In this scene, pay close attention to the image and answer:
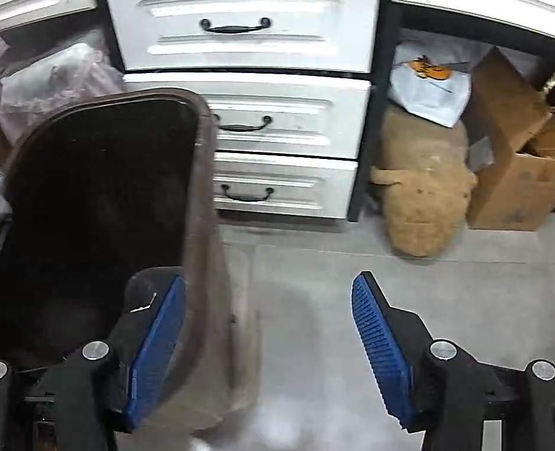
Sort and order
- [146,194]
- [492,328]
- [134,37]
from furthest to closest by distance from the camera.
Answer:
1. [492,328]
2. [134,37]
3. [146,194]

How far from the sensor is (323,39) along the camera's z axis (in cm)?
50.2

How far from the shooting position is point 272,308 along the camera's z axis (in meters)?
0.767

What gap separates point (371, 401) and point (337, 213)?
41.3 centimetres

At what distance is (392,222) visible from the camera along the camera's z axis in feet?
2.525

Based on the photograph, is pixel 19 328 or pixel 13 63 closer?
pixel 19 328

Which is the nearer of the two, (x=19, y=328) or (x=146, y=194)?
(x=19, y=328)

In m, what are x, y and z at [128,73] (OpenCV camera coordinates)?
(-0.273, -0.273, 0.582)

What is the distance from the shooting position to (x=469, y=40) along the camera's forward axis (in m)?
0.761

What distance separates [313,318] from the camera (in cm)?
75.1

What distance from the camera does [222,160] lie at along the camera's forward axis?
2.324 ft

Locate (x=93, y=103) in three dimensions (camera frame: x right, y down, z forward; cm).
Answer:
(-19.3, -12.4, 33.0)

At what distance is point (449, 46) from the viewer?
758mm

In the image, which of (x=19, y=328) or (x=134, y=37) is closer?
(x=19, y=328)

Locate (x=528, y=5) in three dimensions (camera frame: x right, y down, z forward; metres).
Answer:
(0.396, -0.329, 0.384)

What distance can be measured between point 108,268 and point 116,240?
0.150 ft

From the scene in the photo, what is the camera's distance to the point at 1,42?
0.950ft

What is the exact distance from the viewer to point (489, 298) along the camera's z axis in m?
0.753

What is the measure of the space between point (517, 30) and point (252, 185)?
598mm

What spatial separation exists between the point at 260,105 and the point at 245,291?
1.027ft

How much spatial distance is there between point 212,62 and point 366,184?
0.410m

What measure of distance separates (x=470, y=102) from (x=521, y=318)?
55.8 centimetres

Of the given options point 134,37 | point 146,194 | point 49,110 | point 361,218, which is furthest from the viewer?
point 361,218
